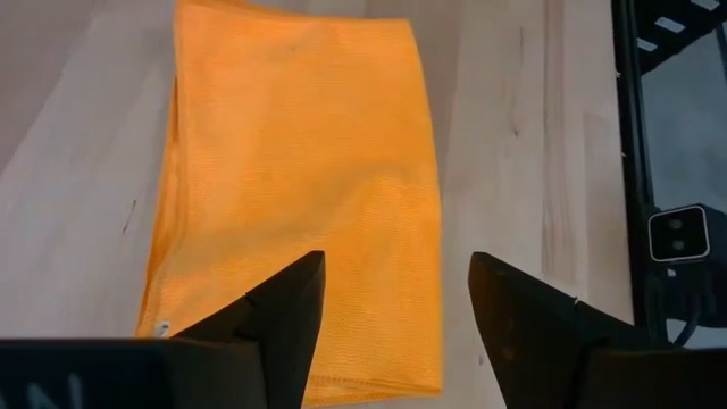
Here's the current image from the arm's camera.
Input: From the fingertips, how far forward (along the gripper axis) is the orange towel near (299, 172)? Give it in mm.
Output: 151 mm.
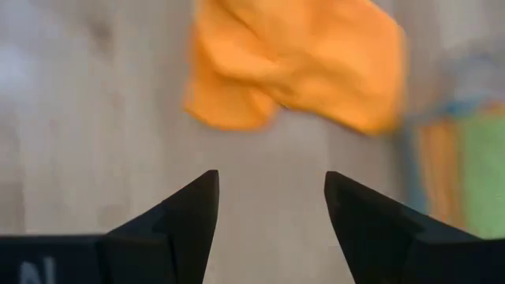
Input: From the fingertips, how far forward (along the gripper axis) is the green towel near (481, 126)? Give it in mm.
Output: 86 mm.
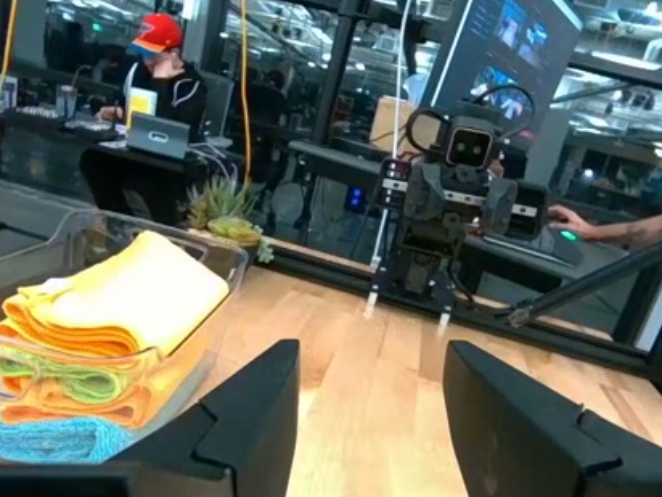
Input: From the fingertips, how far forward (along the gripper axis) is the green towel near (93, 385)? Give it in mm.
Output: 186 mm.
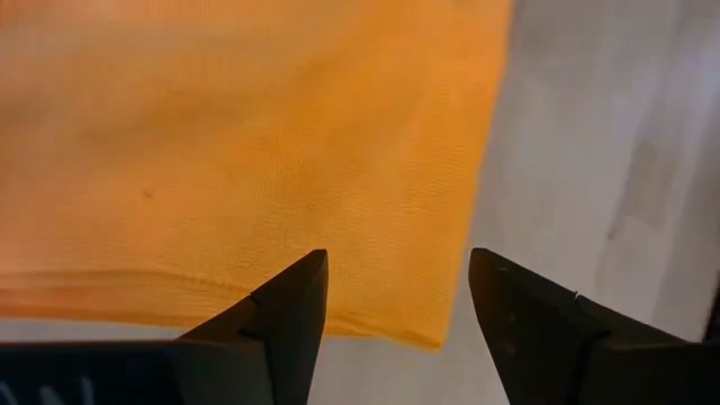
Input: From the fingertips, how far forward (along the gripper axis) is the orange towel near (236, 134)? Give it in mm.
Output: 51 mm.
